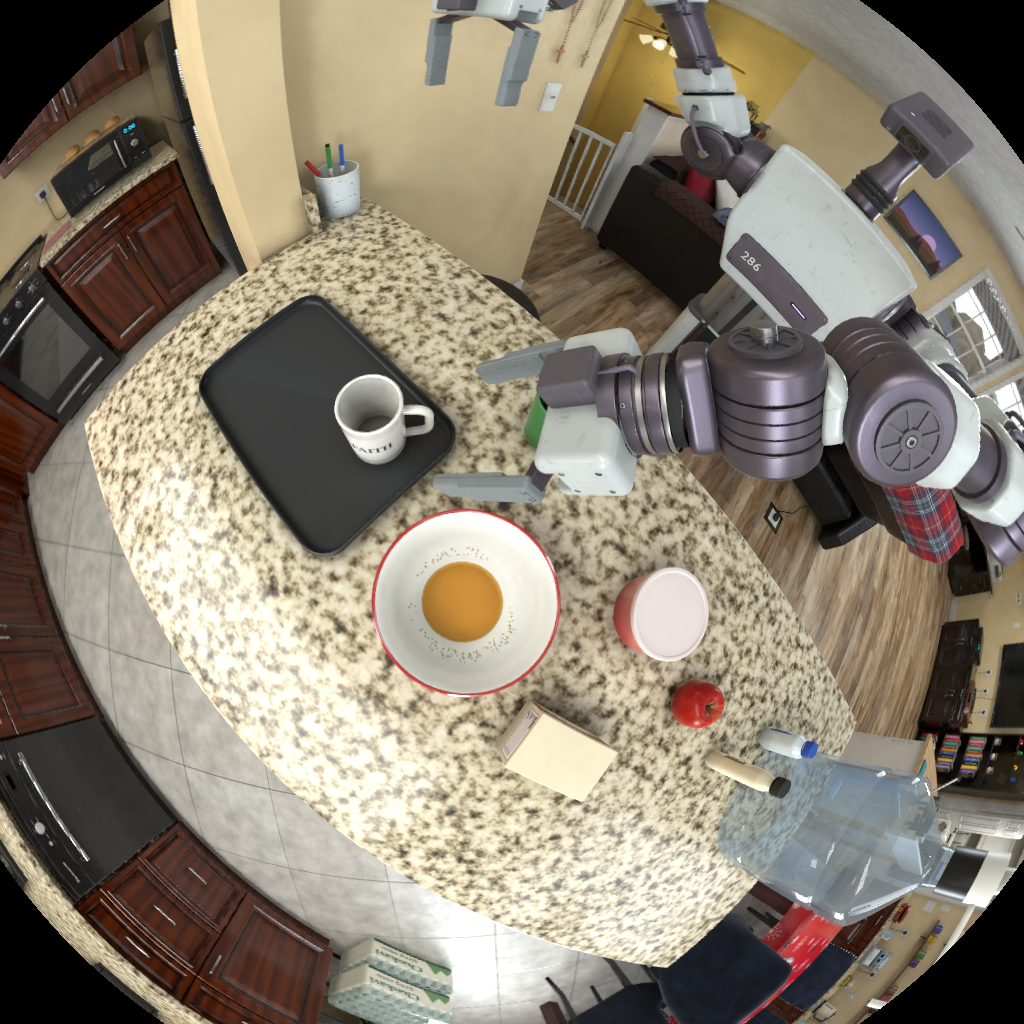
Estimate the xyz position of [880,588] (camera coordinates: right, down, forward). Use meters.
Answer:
(3.043, 0.632, 1.956)

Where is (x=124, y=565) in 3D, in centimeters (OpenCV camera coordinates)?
(-177.9, 24.6, 103.3)

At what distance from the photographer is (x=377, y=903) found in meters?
0.924

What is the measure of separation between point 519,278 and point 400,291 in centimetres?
135.5

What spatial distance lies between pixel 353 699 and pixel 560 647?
0.280 meters

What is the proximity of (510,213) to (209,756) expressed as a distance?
2525 mm

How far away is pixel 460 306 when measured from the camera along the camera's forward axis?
564 mm

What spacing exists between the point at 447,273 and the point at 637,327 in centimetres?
164.8

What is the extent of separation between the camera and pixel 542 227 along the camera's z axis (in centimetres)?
194.6

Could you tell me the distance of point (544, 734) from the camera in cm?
37.5

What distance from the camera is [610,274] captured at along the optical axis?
6.371 feet

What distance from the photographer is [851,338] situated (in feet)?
0.421

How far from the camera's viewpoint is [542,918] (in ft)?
1.154

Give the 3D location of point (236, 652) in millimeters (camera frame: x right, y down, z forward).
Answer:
(-368, 188, 379)

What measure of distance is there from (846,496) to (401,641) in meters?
2.493

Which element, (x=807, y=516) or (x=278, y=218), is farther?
(x=807, y=516)

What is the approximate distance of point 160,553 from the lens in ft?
1.235

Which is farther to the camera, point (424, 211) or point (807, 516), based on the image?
point (807, 516)

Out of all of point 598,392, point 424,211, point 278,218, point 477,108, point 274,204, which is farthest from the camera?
point 424,211

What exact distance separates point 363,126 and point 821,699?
1.625 metres

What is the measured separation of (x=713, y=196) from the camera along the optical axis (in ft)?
5.205

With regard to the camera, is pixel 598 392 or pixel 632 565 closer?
pixel 598 392

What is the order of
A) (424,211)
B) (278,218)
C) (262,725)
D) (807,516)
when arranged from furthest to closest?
(807,516) > (424,211) > (278,218) > (262,725)
